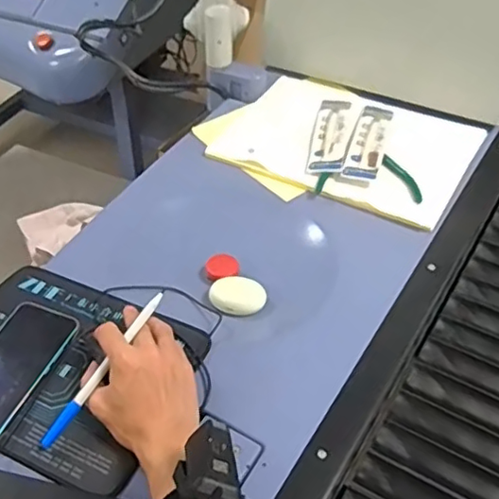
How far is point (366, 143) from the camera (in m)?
0.790
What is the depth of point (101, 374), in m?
0.536
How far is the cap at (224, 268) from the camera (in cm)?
71.2
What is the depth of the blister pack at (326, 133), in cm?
81.1
